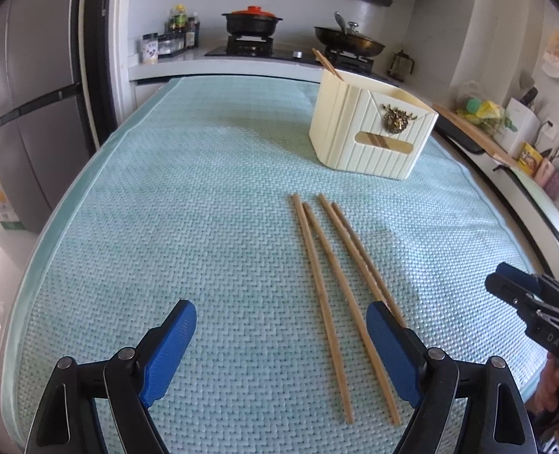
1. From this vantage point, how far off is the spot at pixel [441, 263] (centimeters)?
24.3 cm
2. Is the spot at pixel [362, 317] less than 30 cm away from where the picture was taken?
Yep
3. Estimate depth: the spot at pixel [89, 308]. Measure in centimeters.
14.9 cm
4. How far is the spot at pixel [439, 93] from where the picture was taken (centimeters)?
82.5 cm
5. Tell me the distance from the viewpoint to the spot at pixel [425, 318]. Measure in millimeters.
187 mm
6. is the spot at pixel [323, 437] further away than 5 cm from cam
Yep
